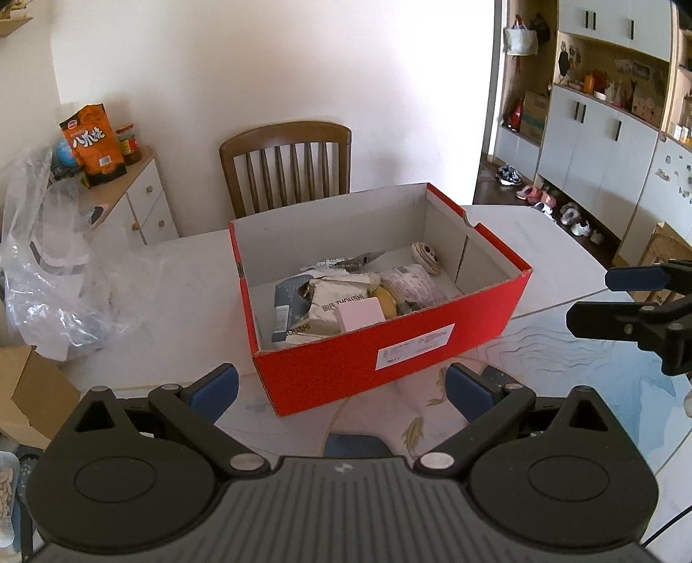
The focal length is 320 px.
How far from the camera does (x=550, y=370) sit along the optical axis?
32.4 cm

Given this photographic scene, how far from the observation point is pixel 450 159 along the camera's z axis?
1.22 meters

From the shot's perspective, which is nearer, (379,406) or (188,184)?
(379,406)

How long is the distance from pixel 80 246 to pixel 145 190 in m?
0.52

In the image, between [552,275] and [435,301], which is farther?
[552,275]

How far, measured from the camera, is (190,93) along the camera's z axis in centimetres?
85.0

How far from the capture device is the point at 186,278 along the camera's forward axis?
462 mm

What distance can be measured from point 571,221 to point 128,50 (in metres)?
2.71

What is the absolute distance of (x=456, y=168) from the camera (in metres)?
1.25

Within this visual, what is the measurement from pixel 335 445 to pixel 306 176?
1037 mm

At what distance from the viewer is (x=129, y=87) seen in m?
0.76

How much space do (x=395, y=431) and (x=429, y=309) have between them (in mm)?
127

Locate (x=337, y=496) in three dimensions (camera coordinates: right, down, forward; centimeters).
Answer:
(-0.1, 3.7, 5.0)

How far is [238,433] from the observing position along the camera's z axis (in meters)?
0.29

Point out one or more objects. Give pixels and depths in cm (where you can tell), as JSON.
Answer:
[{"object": "white table", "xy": [536, 243], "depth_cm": 51.2}, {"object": "red cardboard box", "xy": [389, 351], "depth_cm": 28.0}, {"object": "clear plastic bag", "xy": [56, 277]}, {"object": "orange snack bag", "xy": [93, 143], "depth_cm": 68.9}, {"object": "pink block", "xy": [361, 315], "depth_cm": 29.2}, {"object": "brown carton", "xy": [30, 394]}]

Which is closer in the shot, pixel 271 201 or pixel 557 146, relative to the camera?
pixel 271 201

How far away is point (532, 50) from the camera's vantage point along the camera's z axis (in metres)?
1.88

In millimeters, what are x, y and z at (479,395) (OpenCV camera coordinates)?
(49, 38, 104)
